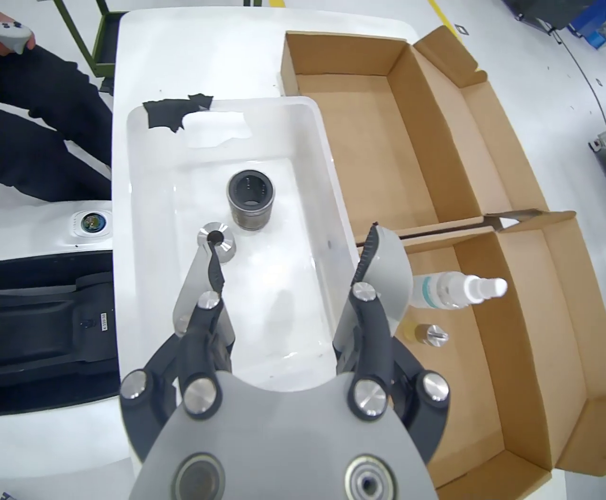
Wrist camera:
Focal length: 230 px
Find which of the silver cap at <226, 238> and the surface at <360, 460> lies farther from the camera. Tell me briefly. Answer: Probably the silver cap at <226, 238>.
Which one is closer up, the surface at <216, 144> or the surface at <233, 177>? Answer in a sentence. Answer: The surface at <233, 177> is closer to the camera.
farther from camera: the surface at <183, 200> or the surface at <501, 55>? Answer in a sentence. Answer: The surface at <501, 55> is deeper.
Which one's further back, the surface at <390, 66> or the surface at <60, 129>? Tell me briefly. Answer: The surface at <60, 129>.
